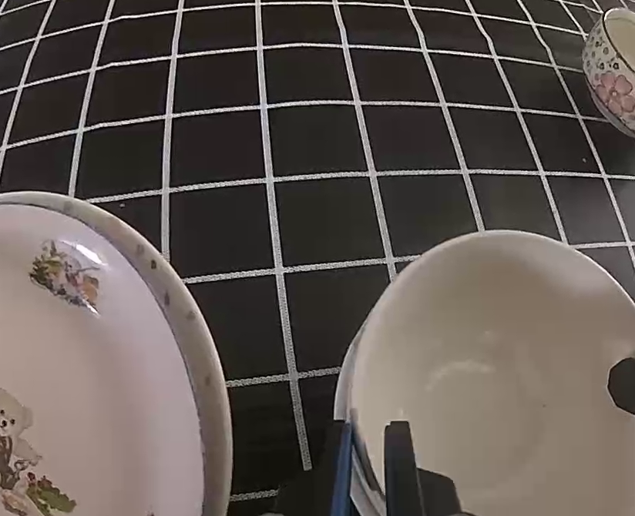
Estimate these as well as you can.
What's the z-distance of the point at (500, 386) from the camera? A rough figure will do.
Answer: Roughly 16 centimetres from the viewpoint.
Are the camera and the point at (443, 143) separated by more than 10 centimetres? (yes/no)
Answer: Yes
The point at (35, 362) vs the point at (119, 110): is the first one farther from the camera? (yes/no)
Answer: No
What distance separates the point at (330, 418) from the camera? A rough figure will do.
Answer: 19 centimetres.
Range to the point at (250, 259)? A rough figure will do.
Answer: That's 21 centimetres.
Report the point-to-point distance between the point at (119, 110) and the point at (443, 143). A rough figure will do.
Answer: The distance is about 18 centimetres.
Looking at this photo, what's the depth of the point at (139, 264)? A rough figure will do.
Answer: That's 16 centimetres.
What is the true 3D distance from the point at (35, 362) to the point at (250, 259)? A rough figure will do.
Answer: 10 centimetres
